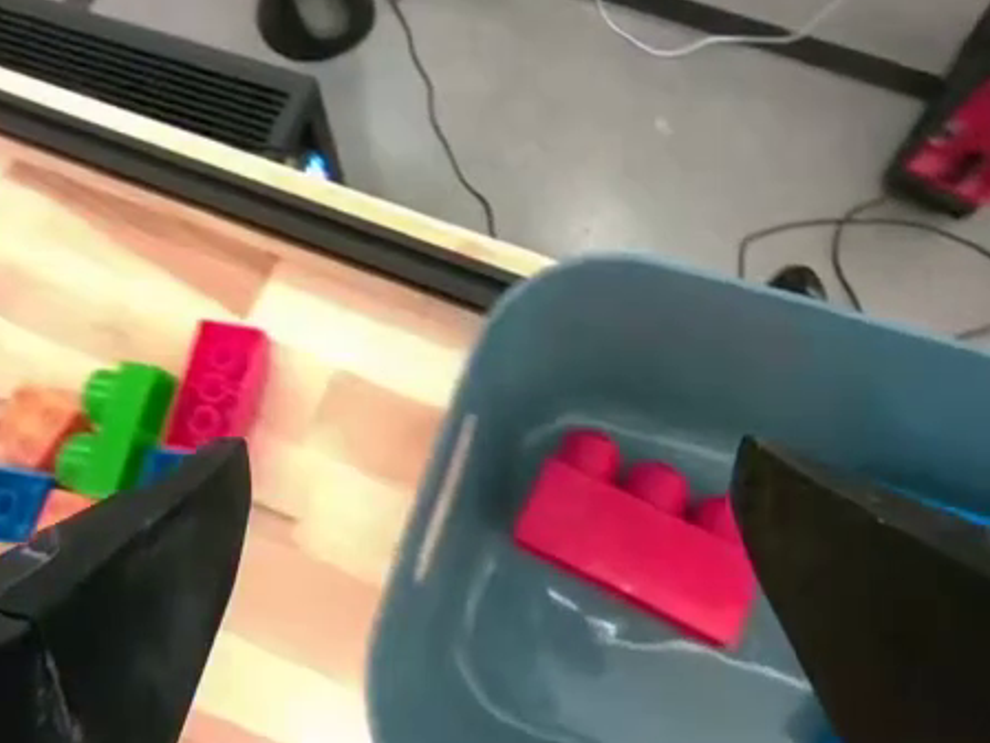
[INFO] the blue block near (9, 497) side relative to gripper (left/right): left
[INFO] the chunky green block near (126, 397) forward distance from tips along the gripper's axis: 198 millimeters
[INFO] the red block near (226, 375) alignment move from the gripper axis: left 112 millimeters; down 74 millimeters
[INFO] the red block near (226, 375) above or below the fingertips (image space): above
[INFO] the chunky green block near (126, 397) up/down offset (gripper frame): down 77 millimeters
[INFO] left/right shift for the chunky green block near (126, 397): left 153 millimeters
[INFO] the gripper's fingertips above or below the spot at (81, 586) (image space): above
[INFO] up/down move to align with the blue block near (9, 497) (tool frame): down 119 millimeters
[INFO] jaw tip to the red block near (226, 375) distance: 255 millimeters
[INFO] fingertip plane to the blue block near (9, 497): 181 millimeters
